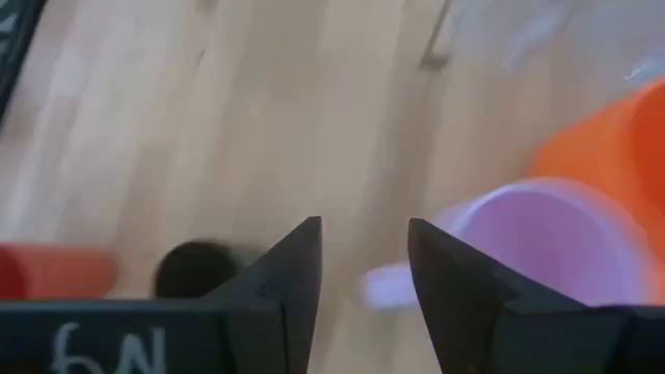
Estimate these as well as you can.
Operator: If I poke the orange mug at (606, 152) on its right side, will it slide toward the centre of the photo?
Robot: yes
Operator: Suppose the orange mug at (606, 152) and the red-orange cup at (47, 271) trade spots. Would the orange mug at (606, 152) then be the one farther right in the image?
Robot: no
Operator: Which thirds line would the red-orange cup at (47, 271) have to cross the centre of the frame to reach: right or left?
Robot: right
